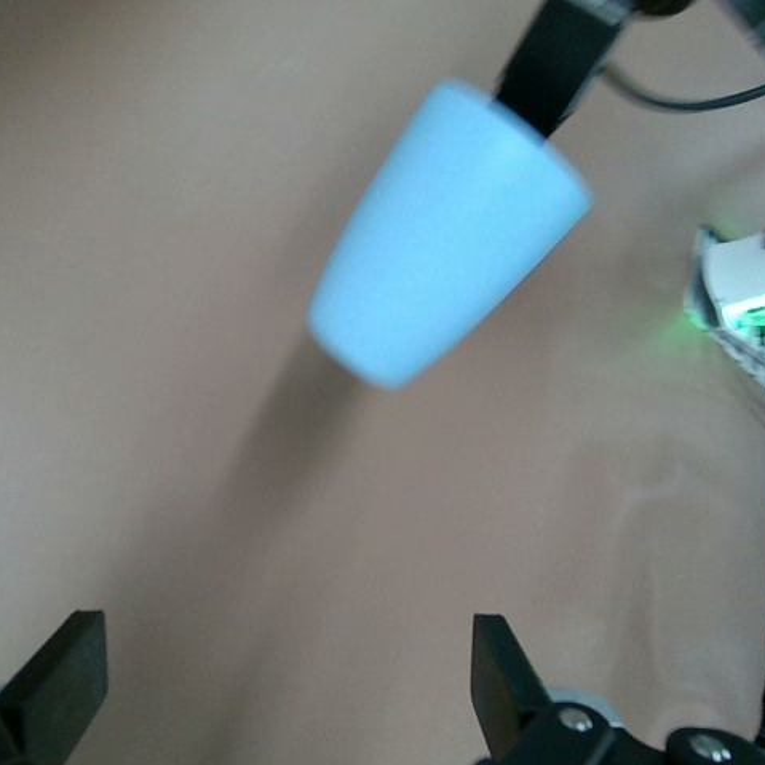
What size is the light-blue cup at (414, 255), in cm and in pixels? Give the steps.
Real size ~ 12.0 cm
Edges: (328, 350), (531, 127)
Size in pixels = sqrt((531 - 328)**2 + (350 - 127)**2) = 302 px
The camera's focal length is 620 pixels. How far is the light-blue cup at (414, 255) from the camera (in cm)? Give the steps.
Distance from the camera = focal length * real size / size in pixels = 620 * 12.0 / 302 = 24.6 cm
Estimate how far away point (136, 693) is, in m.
0.451
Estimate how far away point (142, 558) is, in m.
0.477
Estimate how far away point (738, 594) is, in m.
0.793
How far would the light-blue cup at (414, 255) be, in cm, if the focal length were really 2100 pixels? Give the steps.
Distance from the camera = focal length * real size / size in pixels = 2100 * 12.0 / 302 = 83.4 cm
